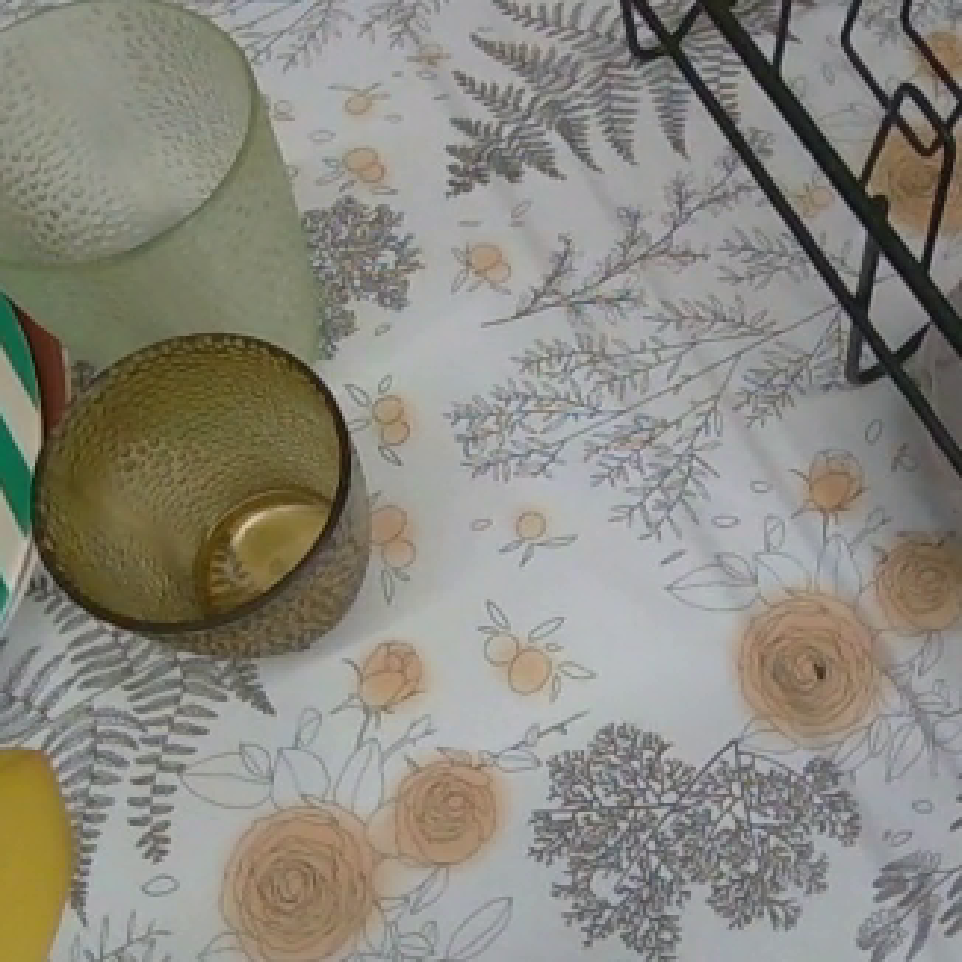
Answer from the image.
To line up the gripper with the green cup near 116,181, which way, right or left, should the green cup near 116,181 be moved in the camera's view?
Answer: right
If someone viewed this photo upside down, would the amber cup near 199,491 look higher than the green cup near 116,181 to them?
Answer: yes
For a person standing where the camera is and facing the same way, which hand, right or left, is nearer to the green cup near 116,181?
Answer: left
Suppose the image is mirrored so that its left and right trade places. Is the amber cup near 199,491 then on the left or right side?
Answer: right
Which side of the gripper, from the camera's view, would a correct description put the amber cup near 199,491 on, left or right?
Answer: left
